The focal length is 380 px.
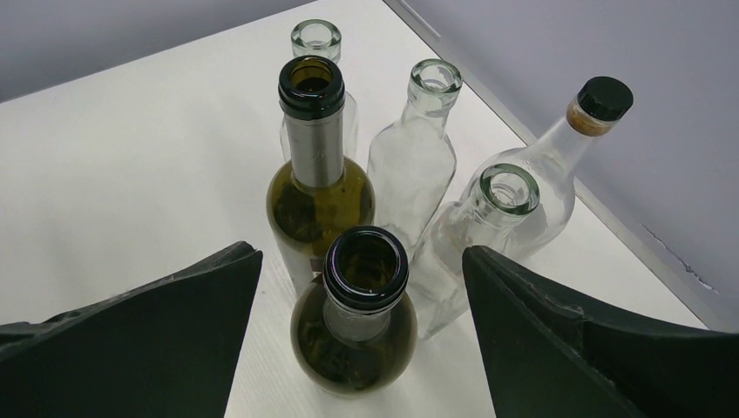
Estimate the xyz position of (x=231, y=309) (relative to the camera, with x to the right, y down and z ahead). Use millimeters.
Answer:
(-43, 33, 119)

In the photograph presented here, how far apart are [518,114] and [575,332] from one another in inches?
21.20

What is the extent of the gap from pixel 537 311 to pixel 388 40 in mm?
594

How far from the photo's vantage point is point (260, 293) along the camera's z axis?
39.8 centimetres

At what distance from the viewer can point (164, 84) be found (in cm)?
52.8

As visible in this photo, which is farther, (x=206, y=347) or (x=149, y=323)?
(x=206, y=347)

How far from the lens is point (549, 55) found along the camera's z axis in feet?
1.55

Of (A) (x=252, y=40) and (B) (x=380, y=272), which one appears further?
(A) (x=252, y=40)

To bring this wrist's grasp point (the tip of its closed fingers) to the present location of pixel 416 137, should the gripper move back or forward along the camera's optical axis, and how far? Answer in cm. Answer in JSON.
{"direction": "forward", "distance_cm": 9.0}

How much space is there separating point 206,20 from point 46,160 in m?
0.32

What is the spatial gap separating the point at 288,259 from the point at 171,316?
0.19 m

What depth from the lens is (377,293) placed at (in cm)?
12.0

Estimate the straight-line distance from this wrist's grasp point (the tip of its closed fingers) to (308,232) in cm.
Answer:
8.9

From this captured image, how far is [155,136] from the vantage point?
486 mm

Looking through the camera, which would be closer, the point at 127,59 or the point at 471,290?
the point at 471,290

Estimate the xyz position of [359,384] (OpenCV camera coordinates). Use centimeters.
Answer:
(-0.4, 9.3, 19.5)

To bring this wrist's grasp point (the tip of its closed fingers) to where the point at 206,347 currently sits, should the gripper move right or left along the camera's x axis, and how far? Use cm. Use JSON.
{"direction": "left", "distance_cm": 4.1}

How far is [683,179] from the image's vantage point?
40.4cm

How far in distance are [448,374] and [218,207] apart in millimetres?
313

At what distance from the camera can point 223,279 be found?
11.3 centimetres

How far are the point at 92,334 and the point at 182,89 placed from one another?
21.49 inches

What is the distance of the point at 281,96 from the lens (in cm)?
15.9

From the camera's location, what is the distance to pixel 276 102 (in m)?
0.53

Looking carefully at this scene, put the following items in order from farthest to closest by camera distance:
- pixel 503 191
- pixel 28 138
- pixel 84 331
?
pixel 28 138 > pixel 503 191 > pixel 84 331

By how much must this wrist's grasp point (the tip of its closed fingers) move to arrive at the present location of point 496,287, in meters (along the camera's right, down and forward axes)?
(0.042, 0.006, -0.036)

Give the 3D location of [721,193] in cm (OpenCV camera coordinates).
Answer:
(36.2, -1.4, 37.9)

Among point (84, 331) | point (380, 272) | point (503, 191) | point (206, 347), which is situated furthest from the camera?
point (503, 191)
